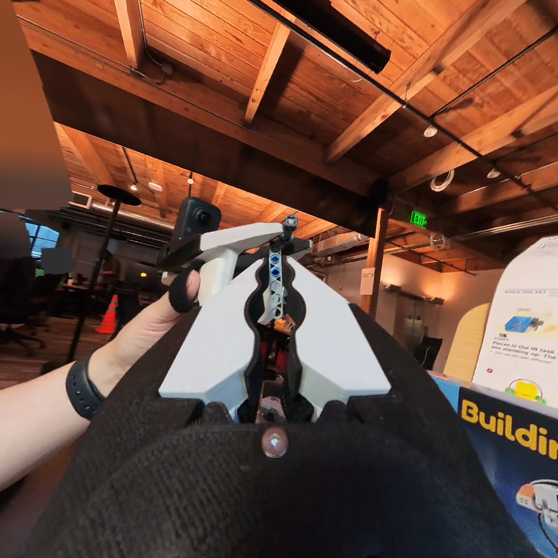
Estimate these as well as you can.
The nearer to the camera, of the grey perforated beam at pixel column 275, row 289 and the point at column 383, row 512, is the point at column 383, row 512.
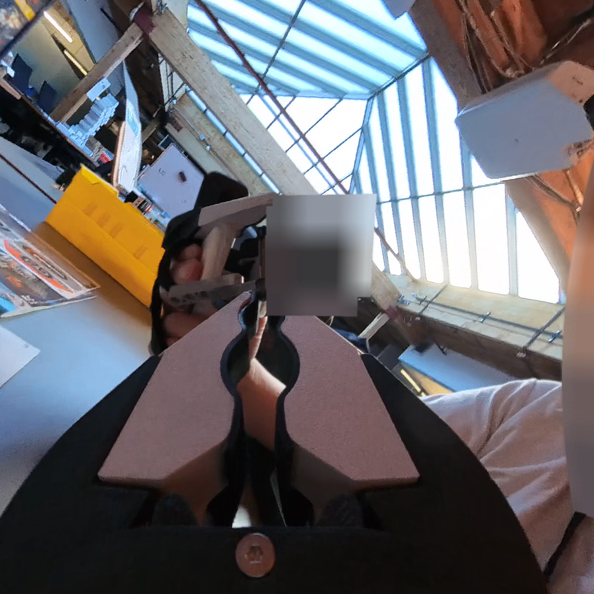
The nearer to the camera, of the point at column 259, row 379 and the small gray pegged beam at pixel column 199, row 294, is the small gray pegged beam at pixel column 199, row 294.
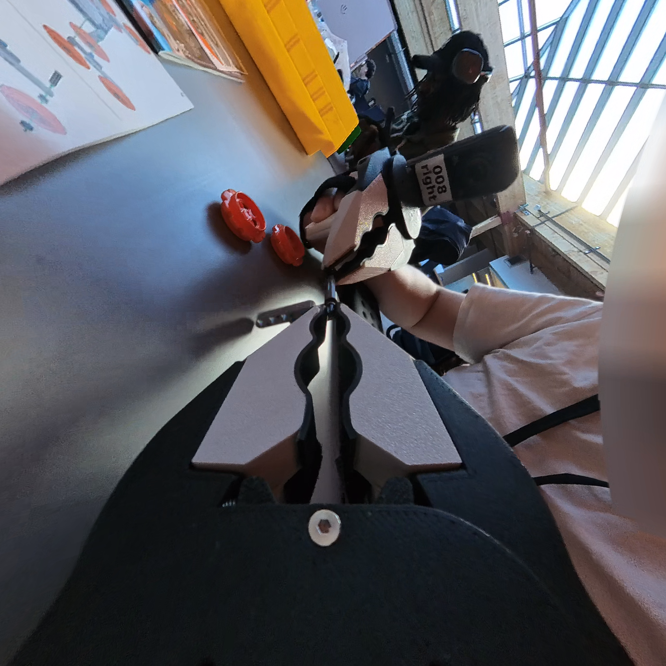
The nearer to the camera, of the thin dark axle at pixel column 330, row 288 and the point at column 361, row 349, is the point at column 361, row 349.
